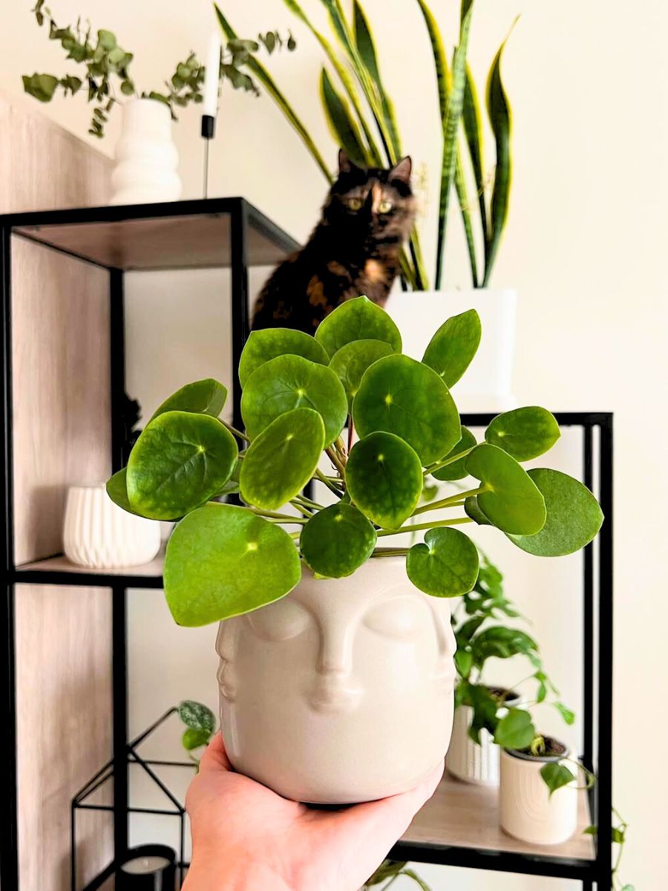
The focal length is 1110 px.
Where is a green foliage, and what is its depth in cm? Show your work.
Location: (356, 480)
Edge pixels: (139, 436), (577, 543)
Span in the image = √((577 - 139)² + (543 - 436)²) = 451 px
True span ≈ 25.3 cm
Depth = focal length × true span / span in the image = 1110 × 25.3 / 451 = 62.3 cm
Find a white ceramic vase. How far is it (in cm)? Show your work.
Location: (339, 687)
Edge pixels: (232, 762), (448, 610)
Span in the image = √((448 - 232)² + (762 - 610)²) = 264 px
True span ≈ 15.6 cm
Depth = focal length × true span / span in the image = 1110 × 15.6 / 264 = 65.6 cm
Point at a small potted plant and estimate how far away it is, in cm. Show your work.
Location: (332, 565)
Edge pixels: (318, 800), (361, 298)
Span in the image = √((361 - 318)² + (800 - 298)²) = 504 px
True span ≈ 29.5 cm
Depth = focal length × true span / span in the image = 1110 × 29.5 / 504 = 65.0 cm
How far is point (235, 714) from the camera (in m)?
0.674
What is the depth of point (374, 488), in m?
0.612
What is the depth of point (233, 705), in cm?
67.4
